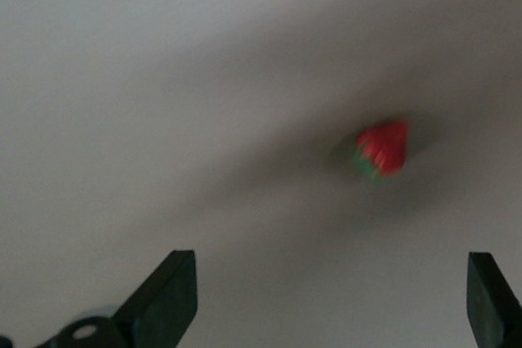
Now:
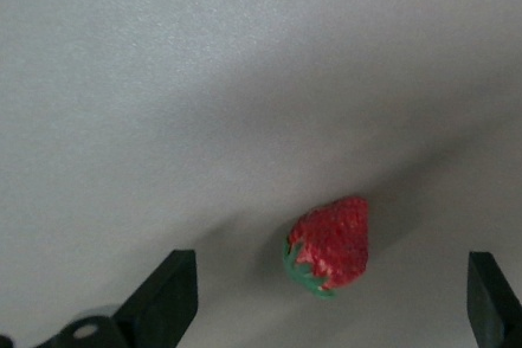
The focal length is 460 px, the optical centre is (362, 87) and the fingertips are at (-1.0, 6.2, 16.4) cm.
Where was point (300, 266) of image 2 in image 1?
[362, 159]
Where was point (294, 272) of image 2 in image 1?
[358, 162]
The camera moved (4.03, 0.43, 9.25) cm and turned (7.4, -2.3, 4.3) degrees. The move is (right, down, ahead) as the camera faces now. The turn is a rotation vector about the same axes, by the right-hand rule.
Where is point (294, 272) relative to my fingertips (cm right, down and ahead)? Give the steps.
In image 1: (358, 162)
Lens distortion: small
Corrected for the turn = (358, 162) rotated by (-7.4, 2.3, -4.3) degrees = (385, 224)
Parallax in x = 385 - 294 = 91 px
Pixels from centre = 385 - 362 = 23 px
Depth = (focal length × move right - pixels from centre × move ahead) / parallax = (460 × 4.03 - 23 × 9.25) / 91 = (1853.8 - 212.75) / 91 = 1641.05 / 91 = 18.0 cm
Right of the camera = (x - centre x) × depth / focal length = (294 - 362) × 18.0 / 460 = -2.7 cm
Down from the camera = (y - centre y) × depth / focal length = (272 - 87) × 18.0 / 460 = 7.2 cm
Offset = (right, down, depth) - fingertips = (-2.7, 7.2, 18.0) - (-1.0, 6.2, 16.4) = (-1.7, 1.0, 1.6) cm
Between the fingers? maybe
